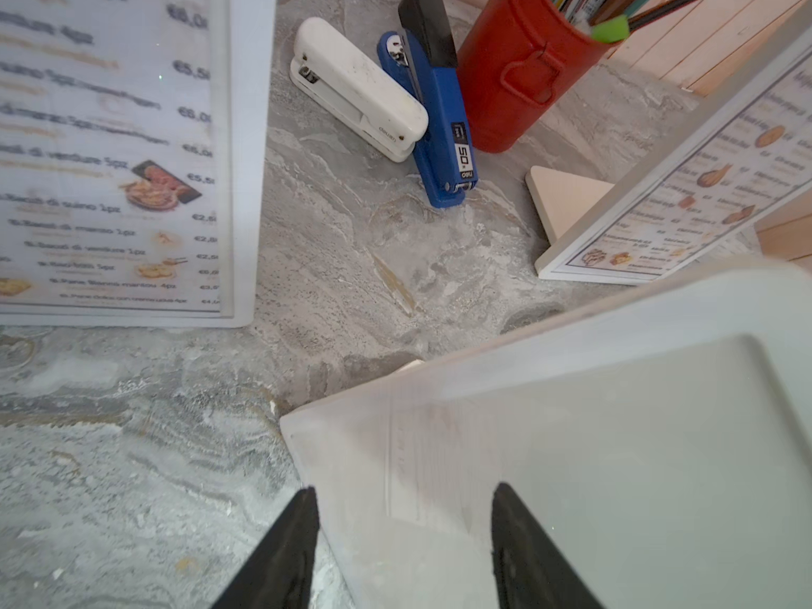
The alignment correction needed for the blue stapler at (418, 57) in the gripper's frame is 11 mm right and 119 mm up.
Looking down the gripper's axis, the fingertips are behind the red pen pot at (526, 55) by 228 mm.
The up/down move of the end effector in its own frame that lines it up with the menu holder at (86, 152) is 77 mm up.
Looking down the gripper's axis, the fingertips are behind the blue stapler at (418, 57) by 254 mm.
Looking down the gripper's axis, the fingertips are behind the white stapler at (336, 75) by 221 mm.
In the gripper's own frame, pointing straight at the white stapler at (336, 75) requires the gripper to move up.
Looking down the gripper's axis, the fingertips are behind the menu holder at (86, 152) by 53 mm.
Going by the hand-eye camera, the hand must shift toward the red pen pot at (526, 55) up.
